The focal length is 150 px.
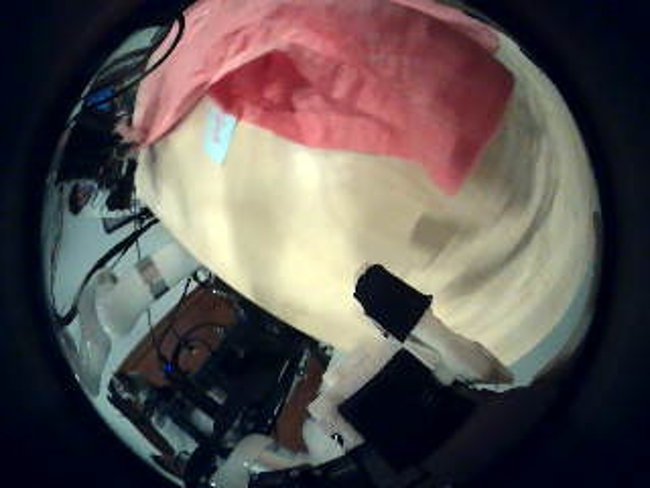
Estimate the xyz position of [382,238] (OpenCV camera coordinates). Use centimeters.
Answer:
(4.5, -0.1, 10.5)

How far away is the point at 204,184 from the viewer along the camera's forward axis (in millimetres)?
149

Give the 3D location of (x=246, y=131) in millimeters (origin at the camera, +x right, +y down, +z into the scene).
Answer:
(-60, -89, 101)

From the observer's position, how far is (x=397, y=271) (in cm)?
11.3

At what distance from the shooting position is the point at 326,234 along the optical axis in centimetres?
12.1

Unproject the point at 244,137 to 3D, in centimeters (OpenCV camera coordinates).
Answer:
(-6.3, -8.6, 10.5)

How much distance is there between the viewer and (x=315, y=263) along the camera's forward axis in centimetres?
14.0

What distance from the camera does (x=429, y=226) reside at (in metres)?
0.088

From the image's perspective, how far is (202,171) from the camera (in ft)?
0.462

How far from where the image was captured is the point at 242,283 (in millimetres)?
217

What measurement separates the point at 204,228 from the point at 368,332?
0.263 metres

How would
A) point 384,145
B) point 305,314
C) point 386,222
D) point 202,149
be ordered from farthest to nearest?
1. point 305,314
2. point 202,149
3. point 386,222
4. point 384,145

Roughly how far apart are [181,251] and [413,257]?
423 mm

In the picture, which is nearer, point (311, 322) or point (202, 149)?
point (202, 149)

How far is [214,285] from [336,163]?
477 millimetres

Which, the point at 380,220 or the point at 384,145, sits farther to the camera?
the point at 380,220

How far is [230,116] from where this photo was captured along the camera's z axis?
3.87 inches

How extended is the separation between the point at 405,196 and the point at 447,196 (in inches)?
1.10

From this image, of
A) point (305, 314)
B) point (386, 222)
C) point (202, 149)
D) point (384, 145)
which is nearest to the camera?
point (384, 145)

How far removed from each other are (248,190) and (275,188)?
0.100 ft

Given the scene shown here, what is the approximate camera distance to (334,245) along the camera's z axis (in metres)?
0.123

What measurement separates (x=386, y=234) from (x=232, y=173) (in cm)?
14.5

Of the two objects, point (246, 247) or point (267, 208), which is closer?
point (267, 208)
